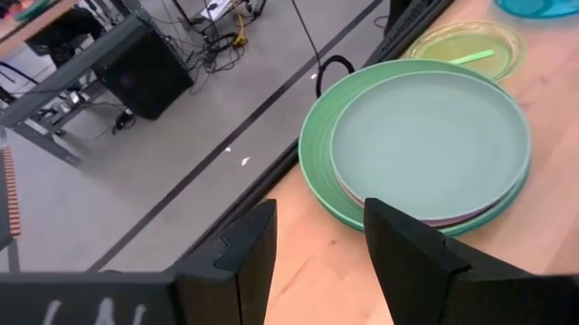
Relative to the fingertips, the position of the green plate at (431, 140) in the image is higher.
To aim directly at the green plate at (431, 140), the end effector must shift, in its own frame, down.
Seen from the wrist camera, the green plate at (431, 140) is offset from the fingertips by 149 mm right.
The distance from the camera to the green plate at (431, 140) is 335 mm.
